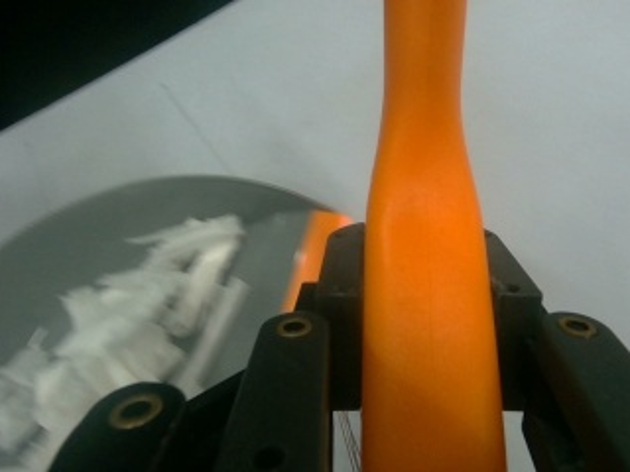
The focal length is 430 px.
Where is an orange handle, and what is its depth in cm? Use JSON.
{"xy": [432, 372], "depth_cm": 6.8}
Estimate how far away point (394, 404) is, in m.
0.068
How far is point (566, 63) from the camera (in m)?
0.217
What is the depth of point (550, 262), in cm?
16.3
